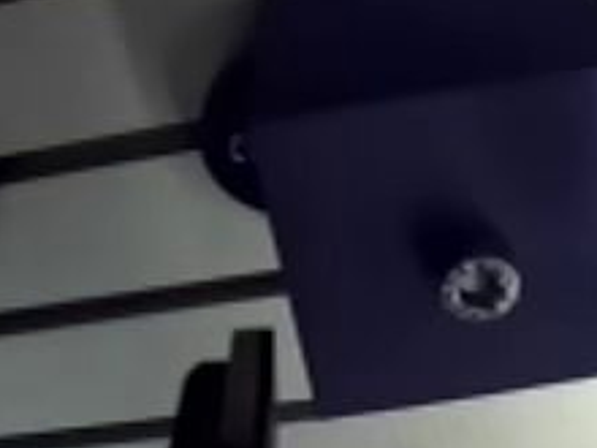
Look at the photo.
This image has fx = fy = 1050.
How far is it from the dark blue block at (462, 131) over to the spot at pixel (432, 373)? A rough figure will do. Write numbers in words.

six centimetres

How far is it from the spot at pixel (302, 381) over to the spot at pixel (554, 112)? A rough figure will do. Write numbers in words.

fifteen centimetres

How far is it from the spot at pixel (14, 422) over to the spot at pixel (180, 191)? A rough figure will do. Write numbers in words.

eleven centimetres

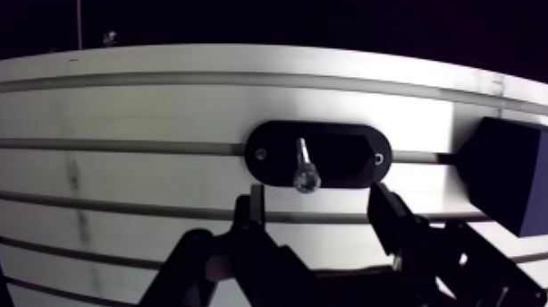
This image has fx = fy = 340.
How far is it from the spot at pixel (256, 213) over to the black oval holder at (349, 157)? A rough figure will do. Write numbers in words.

eleven centimetres

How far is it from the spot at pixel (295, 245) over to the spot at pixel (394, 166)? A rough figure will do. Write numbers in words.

ten centimetres

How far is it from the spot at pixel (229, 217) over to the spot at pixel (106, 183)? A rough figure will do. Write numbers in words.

ten centimetres

